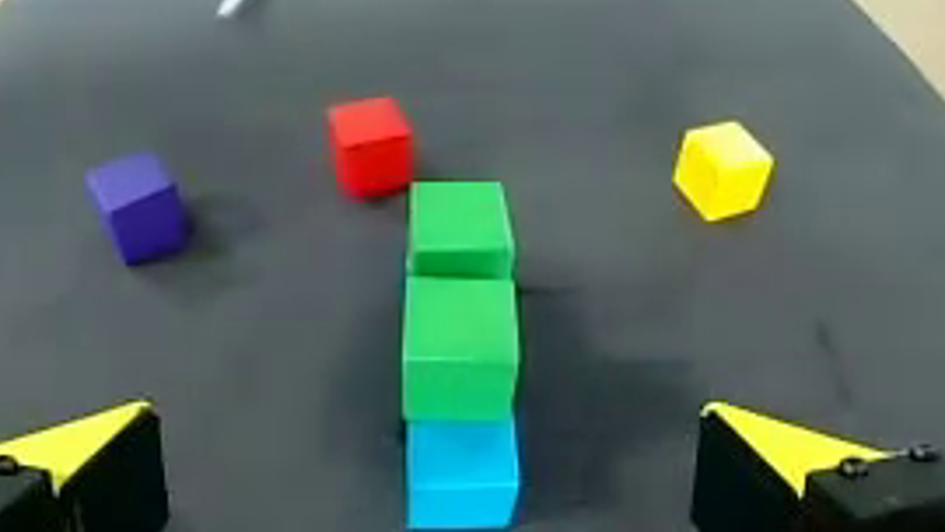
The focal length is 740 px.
**Question:** Always grabbing the leftmost remaining item in view, which of the green cube at x=460, y=320 or the purple cube at x=141, y=208 gets picked second?
**Answer:** the green cube

**Question:** Suppose the robot spins its wrist half a turn around the camera's viewing axis. Would the blue cube at x=460, y=470 then appear right or left of the yellow cube at x=726, y=166?
**Answer:** right

**Question:** Assuming identical actual sizes, which would cover fewer pixels: the blue cube at x=460, y=470 or the yellow cube at x=726, y=166?
**Answer:** the yellow cube

**Question:** Which way would a fan aimed from the purple cube at x=141, y=208 at the red cube at x=369, y=127 push the air, left or right as seen by the camera?
**Answer:** right

**Question:** If a strip of tape covers one side edge of the picture far enough to hide the yellow cube at x=726, y=166 but not the blue cube at x=460, y=470, which edge is it on: right or left?
**Answer:** right

